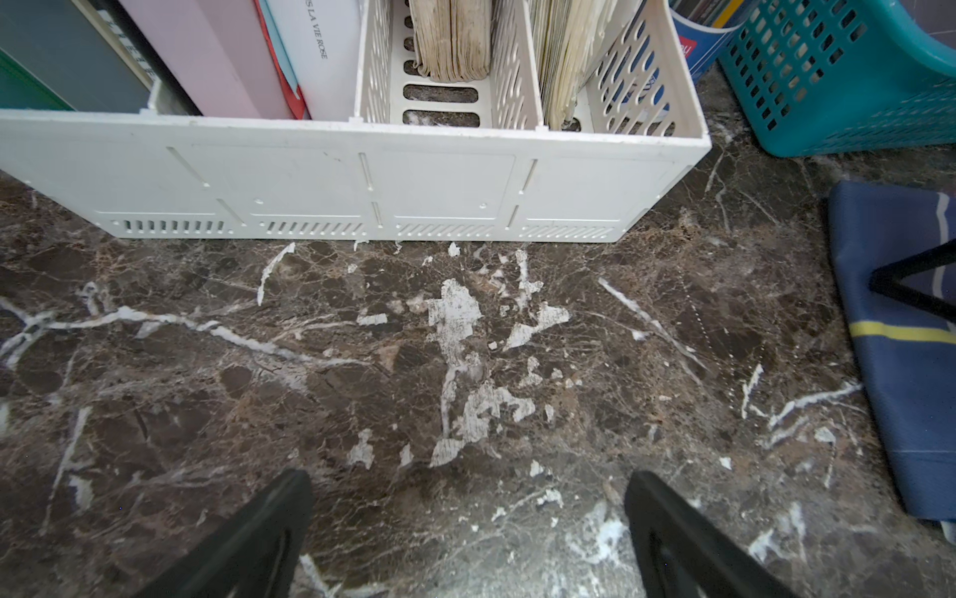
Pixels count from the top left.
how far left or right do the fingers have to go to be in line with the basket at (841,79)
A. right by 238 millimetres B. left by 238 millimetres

A.

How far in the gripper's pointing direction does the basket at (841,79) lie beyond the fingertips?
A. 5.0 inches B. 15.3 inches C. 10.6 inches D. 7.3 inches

D.

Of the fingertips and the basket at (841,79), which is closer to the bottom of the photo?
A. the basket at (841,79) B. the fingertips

B.

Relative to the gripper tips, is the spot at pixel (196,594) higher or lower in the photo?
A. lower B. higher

A.

